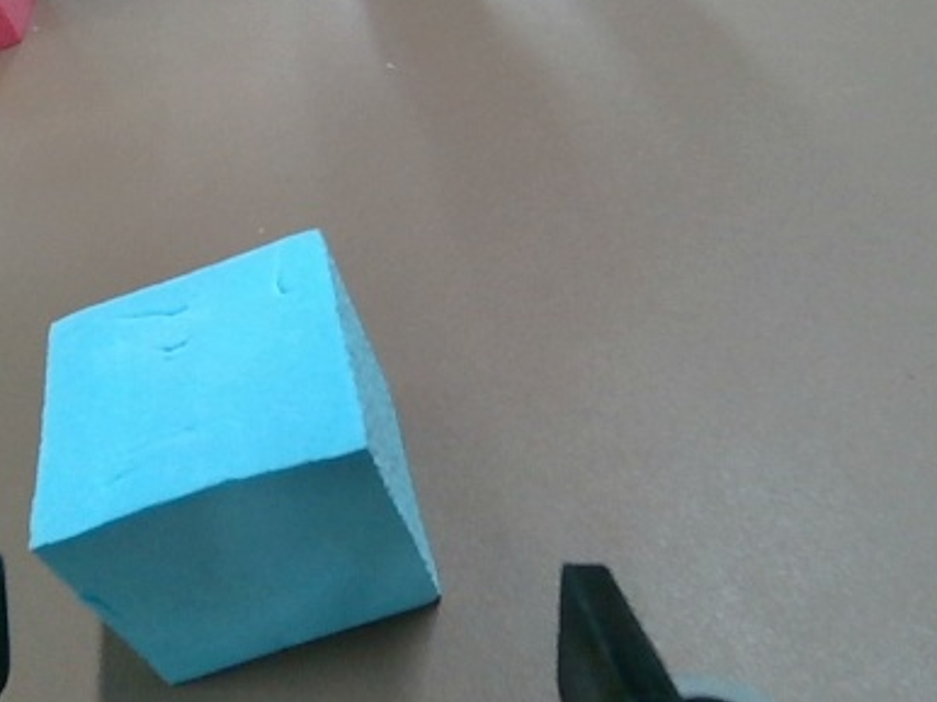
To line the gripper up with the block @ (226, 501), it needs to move 0.011 metres to the left.
